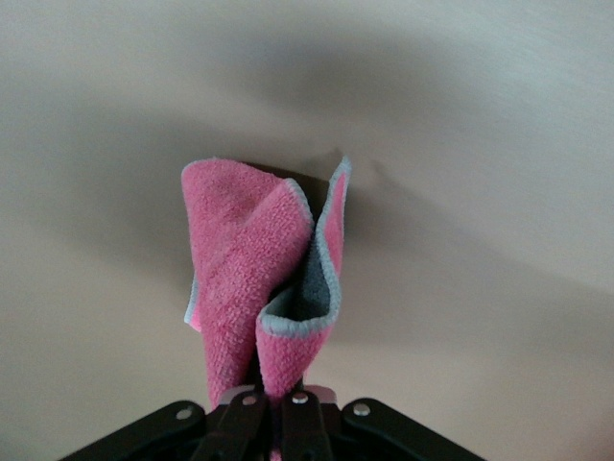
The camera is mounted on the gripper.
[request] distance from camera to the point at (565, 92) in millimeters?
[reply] about 189 millimeters
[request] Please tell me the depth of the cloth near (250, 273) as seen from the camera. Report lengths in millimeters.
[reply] about 159 millimeters
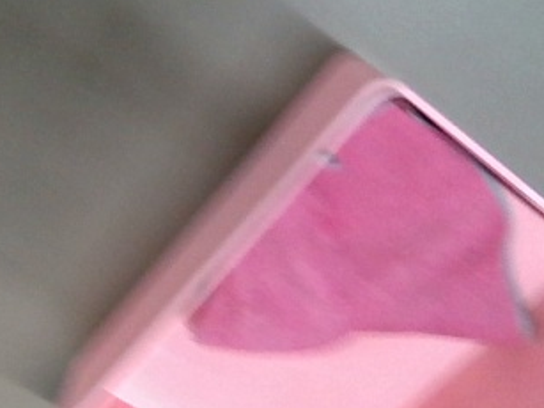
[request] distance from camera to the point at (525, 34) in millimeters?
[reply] about 420 millimeters
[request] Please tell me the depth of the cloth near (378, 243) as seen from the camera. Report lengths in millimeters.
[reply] about 454 millimeters
